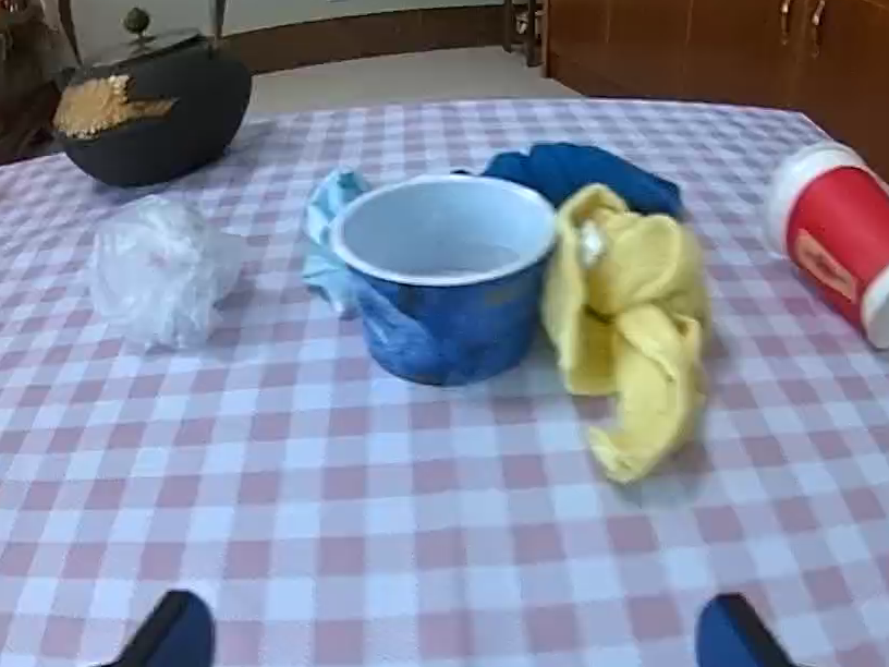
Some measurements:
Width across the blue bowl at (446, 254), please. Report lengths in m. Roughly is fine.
0.06 metres.
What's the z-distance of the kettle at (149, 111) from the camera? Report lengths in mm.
358 millimetres.
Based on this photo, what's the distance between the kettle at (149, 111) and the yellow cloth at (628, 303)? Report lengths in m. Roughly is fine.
0.32 metres.
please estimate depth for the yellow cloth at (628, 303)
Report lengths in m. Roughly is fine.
0.23 metres.
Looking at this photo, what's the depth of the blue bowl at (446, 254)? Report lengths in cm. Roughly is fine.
28 centimetres.
